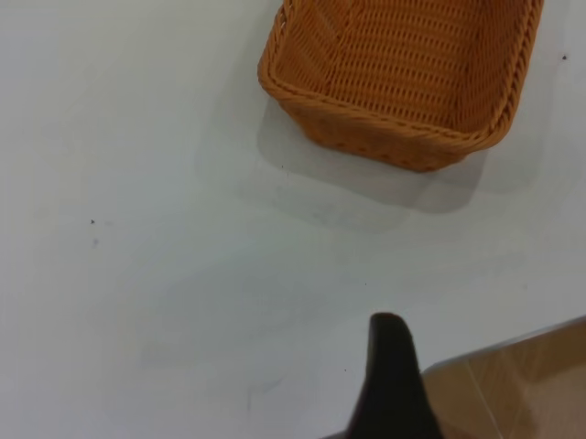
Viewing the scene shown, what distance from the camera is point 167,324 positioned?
442 millimetres

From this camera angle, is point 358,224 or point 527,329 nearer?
point 527,329

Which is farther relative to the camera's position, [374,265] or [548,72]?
[548,72]

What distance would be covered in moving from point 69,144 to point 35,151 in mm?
31

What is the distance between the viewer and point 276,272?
460 mm

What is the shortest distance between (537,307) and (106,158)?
1.286 feet

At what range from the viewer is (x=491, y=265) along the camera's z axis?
457mm

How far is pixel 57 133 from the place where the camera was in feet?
1.75

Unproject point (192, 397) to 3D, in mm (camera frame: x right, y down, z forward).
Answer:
(-78, 126, 416)

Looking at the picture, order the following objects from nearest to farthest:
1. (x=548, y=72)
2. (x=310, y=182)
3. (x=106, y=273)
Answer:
(x=106, y=273) < (x=310, y=182) < (x=548, y=72)

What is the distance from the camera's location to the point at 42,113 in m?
0.55

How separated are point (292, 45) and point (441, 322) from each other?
0.26 meters

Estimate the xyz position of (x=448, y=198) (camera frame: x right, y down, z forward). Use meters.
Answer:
(0.129, -0.025, 0.487)

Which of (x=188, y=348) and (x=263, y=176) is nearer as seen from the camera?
(x=188, y=348)

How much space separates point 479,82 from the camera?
1.694 ft

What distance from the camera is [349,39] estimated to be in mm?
561

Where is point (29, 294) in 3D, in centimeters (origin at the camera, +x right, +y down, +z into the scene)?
(-21.8, 5.6, 45.9)

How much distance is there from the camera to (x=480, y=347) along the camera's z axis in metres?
0.43

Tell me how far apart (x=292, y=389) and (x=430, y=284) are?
13.7 cm

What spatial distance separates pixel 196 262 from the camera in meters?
0.47

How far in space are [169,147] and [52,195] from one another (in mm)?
111

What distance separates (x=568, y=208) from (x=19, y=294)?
460 mm

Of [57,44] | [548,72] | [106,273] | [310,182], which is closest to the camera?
[106,273]
